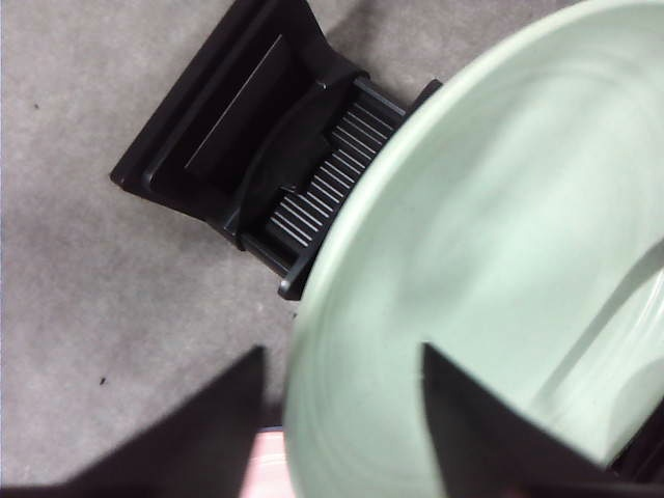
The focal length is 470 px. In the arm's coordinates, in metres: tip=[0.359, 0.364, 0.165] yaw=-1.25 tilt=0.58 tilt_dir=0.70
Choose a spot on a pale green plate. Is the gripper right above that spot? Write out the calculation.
Pale green plate: at (490, 236)
Going straight down, the gripper lands at: (343, 360)
Gap right in the picture ≈ 0.040 m
Gap up in the picture ≈ 0.038 m
Picture right, in the arm's axes = (cos(yaw), sin(yaw)) = (cos(-1.25), sin(-1.25)) = (0.315, -0.949)
Picture up, in the arm's axes = (-sin(yaw), cos(yaw)) = (0.949, 0.315)
Move = gap right × picture right + gap up × picture up = 0.040 × (0.315, -0.949) + 0.038 × (0.949, 0.315) = (0.049, -0.026) m
Target = tip + move = (0.359, 0.364) + (0.049, -0.026) = (0.408, 0.338) m
Length of the move = √(0.049² + (-0.026)²) = 0.055 m
Lined up (within 0.02 m)? 0.055 ≥ 0.02, so no
